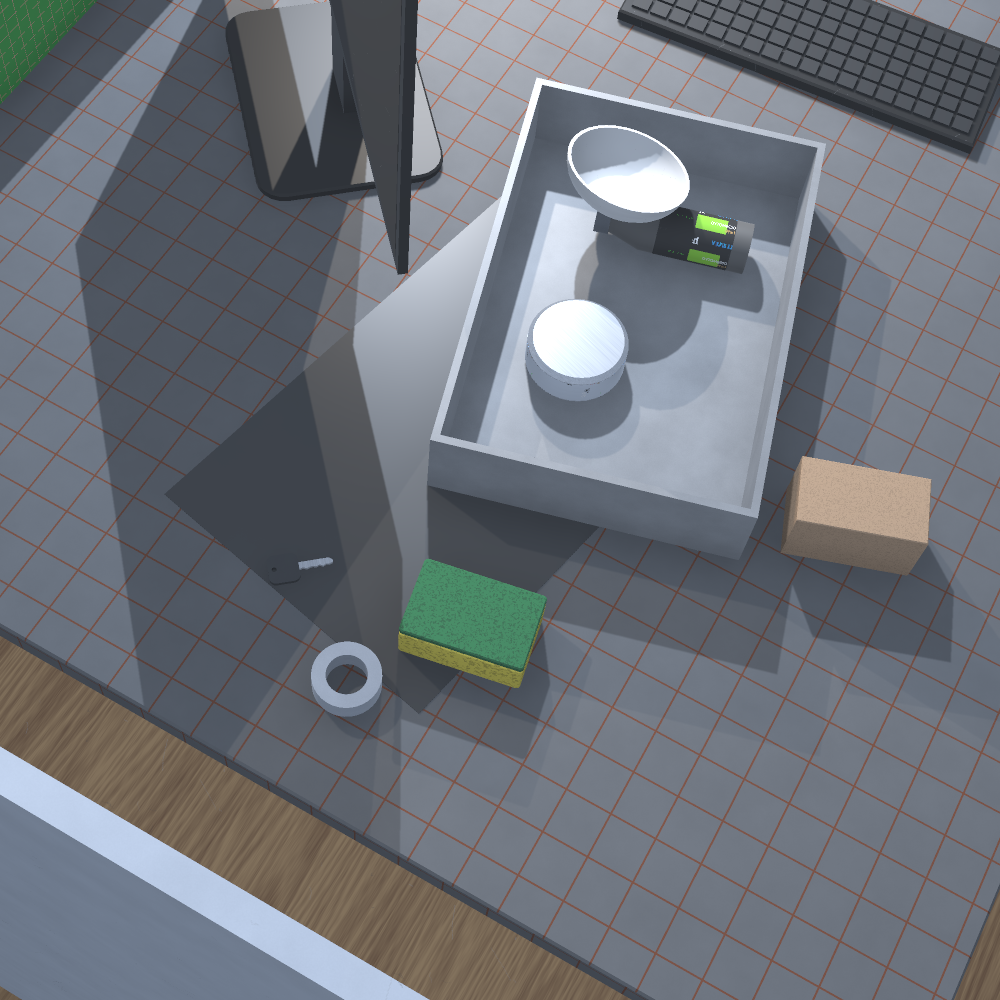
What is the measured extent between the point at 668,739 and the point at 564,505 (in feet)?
0.670

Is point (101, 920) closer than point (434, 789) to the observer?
Yes

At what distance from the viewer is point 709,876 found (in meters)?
1.244

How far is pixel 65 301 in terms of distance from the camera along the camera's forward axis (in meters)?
1.435

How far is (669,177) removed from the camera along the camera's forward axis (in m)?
1.470

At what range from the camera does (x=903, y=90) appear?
5.209 feet

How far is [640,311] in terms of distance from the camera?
1467mm

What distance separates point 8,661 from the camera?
1.999 metres

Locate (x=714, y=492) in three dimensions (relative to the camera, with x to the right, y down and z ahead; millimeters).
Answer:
(176, -6, 1389)

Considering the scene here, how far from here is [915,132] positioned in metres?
1.583

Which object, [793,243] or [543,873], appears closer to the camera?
[543,873]

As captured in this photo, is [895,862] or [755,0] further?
[755,0]

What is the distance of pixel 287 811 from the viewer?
193.9 centimetres

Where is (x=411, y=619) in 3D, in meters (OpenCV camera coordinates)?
(-0.067, 0.090, 1.277)

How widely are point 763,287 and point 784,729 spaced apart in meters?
0.409

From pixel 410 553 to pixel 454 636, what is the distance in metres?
0.103

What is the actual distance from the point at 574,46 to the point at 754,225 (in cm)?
28.1

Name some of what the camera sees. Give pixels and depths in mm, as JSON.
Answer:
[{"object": "box", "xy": [856, 516], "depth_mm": 1325}]
